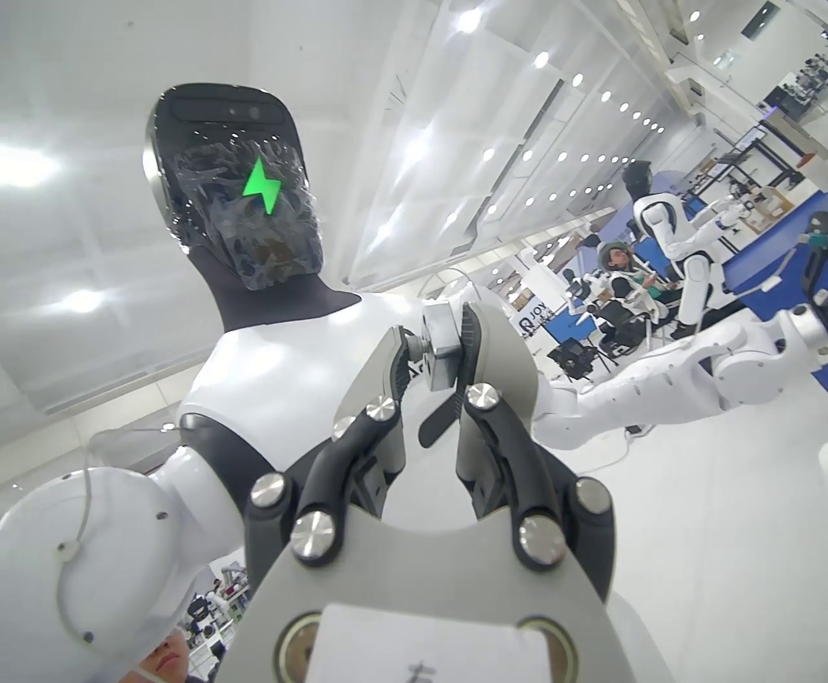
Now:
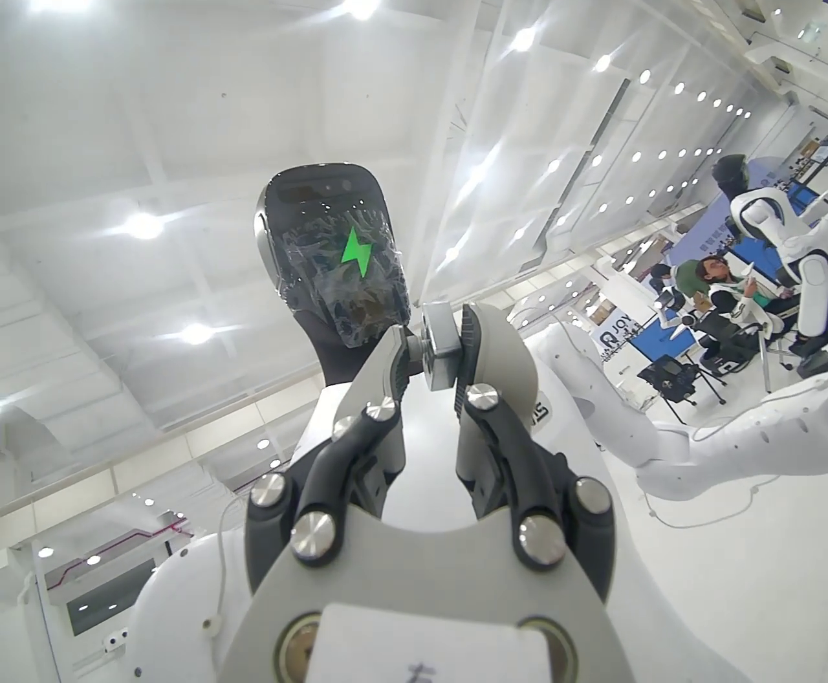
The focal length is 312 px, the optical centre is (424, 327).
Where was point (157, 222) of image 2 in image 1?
[37, 167]
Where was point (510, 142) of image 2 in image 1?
[447, 123]
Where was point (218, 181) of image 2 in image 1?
[120, 120]
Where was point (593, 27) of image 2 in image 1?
[535, 21]
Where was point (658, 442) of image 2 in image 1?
[552, 399]
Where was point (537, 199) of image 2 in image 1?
[471, 185]
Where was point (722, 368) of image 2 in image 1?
[615, 351]
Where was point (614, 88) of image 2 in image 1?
[549, 86]
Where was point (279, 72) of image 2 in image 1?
[203, 4]
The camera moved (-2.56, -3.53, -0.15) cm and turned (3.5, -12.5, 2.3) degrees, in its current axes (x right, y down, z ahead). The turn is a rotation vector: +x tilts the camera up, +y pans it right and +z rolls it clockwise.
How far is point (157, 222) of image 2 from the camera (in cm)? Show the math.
Same point in image 1: (37, 167)
Lens distortion: too large to triangulate
Depth by eye: about 257.7 cm
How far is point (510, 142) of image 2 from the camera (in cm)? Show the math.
Same point in image 1: (447, 123)
Lens distortion: small
Corrected for the turn = (447, 123) rotated by (-3.5, 12.5, -2.3) degrees = (507, 140)
Disparity in x = 507 - 510 = -3 px, too small to triangulate
Depth by eye: about 408.3 cm
